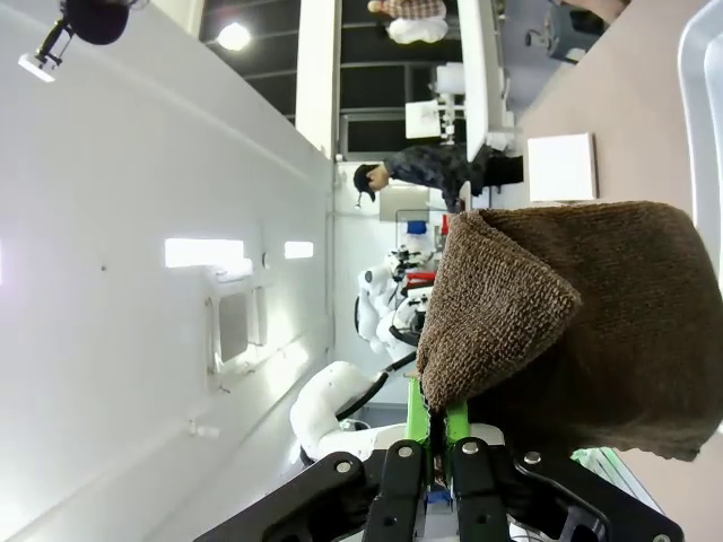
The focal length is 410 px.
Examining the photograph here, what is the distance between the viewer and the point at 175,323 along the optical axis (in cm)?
240.8

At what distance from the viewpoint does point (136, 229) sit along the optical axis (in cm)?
203.0

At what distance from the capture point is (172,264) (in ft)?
7.807

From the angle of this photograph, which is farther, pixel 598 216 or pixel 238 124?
pixel 238 124

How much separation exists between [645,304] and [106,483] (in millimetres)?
2268

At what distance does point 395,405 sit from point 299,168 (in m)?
3.736

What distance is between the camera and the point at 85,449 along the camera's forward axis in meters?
1.539

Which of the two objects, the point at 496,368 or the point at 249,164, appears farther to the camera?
the point at 249,164

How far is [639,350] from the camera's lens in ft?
0.366

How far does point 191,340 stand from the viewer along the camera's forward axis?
101.28 inches

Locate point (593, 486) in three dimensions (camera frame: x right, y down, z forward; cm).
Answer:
(5.4, 4.6, 7.4)

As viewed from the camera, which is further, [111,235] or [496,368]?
[111,235]

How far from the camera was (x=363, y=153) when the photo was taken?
6.466 meters

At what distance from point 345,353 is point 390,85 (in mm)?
4328

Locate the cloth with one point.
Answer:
(576, 317)

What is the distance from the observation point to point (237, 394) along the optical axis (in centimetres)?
321.0

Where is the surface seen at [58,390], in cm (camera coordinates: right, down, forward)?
(-129.5, 46.6, 142.9)

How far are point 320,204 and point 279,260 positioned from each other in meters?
1.699
